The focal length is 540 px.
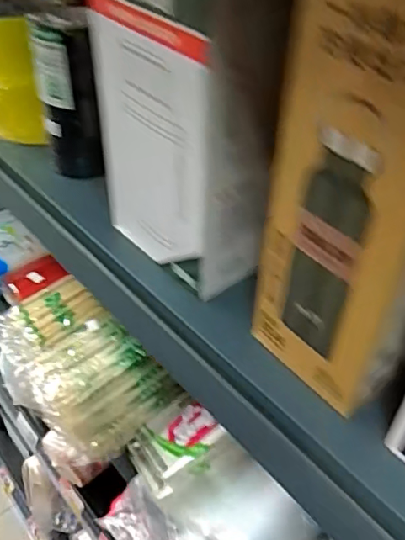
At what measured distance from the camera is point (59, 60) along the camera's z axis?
1.331ft

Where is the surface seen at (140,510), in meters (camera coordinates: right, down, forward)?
(-0.066, 0.255, 0.560)

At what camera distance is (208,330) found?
36.0 centimetres

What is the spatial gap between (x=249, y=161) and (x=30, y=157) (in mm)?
276

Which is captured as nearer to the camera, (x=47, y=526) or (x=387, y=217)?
(x=387, y=217)

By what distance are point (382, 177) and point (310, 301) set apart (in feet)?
0.293

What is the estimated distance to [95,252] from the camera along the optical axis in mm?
421

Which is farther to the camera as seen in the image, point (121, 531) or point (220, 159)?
point (121, 531)

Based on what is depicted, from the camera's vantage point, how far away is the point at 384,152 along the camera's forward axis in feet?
0.703

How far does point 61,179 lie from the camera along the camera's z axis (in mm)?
482

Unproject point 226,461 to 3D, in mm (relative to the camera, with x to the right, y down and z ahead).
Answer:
(23, 192, 535)

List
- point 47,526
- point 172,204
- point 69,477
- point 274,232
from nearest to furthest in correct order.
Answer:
point 274,232 → point 172,204 → point 69,477 → point 47,526

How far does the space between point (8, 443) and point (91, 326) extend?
0.827m

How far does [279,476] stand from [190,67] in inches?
9.34

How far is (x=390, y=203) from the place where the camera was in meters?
0.224

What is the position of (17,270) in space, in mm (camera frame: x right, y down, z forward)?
(-252, 1, 722)

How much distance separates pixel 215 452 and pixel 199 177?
31.5 cm

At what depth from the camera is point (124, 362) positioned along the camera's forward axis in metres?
0.585

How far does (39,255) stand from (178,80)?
52.7 cm

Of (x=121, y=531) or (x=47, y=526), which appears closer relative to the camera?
(x=121, y=531)

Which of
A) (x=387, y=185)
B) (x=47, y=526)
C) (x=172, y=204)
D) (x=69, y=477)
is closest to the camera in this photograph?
(x=387, y=185)

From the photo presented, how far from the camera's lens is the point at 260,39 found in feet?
0.920

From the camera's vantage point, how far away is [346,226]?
0.251 m
